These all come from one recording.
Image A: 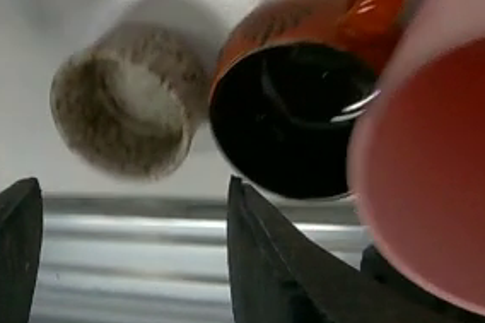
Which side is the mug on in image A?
left

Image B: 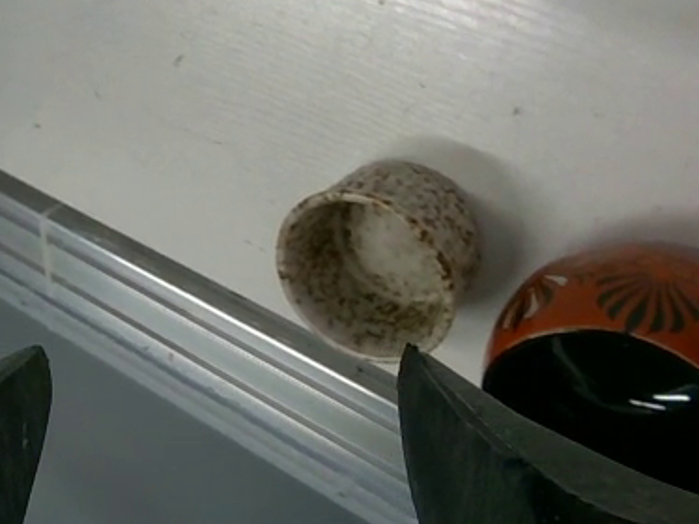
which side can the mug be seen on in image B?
right

